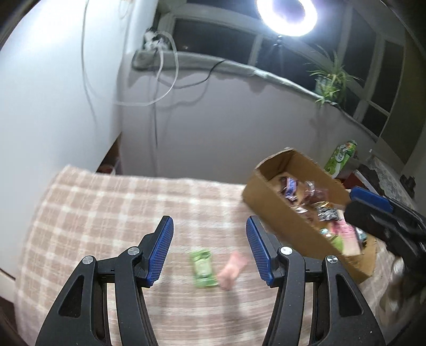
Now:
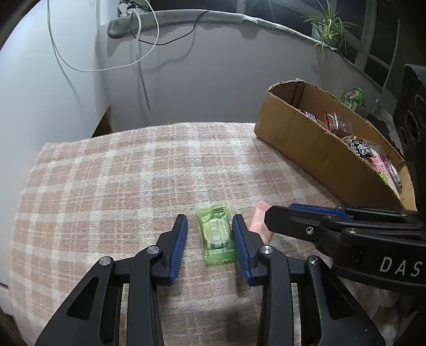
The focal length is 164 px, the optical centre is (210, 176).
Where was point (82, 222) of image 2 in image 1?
[106, 246]
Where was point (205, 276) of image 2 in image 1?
[193, 294]
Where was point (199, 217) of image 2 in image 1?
[192, 257]
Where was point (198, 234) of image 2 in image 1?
[190, 266]
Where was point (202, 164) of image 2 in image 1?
[198, 218]
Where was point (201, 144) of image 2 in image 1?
[199, 203]
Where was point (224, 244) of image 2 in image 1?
[207, 275]
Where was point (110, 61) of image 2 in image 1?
[129, 92]
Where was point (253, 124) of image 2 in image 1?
[242, 188]
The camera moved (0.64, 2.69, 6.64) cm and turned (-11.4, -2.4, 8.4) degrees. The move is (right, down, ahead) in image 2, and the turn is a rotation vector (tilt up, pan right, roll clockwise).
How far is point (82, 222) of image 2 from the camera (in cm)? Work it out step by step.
In image 1: (106, 246)
Lens distortion: too large to triangulate
Depth by eye ≈ 11.0 cm
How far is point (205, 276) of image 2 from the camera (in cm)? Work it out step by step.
In image 1: (193, 294)
Lens distortion: too large to triangulate
Depth by eye ≈ 10.0 cm
